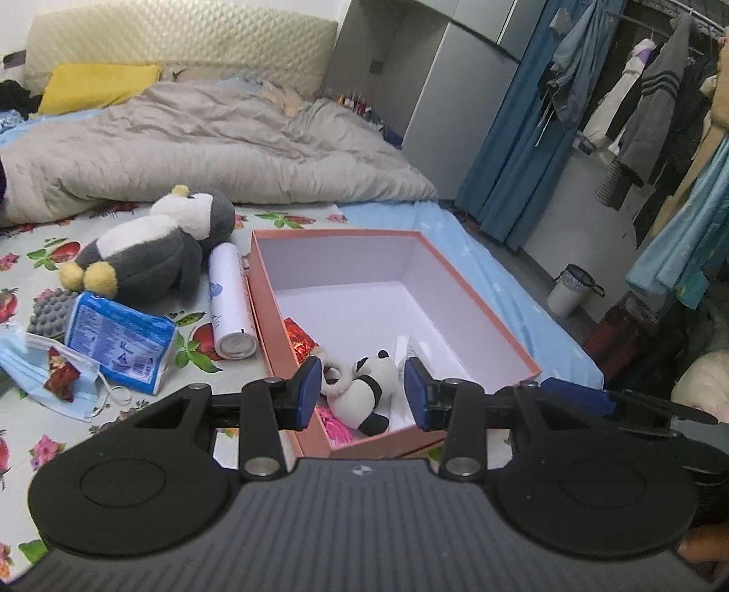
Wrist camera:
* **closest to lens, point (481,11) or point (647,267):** point (647,267)
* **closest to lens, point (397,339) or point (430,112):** point (397,339)
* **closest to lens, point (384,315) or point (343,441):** point (343,441)
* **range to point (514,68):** 183 cm
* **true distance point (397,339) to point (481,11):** 199 cm
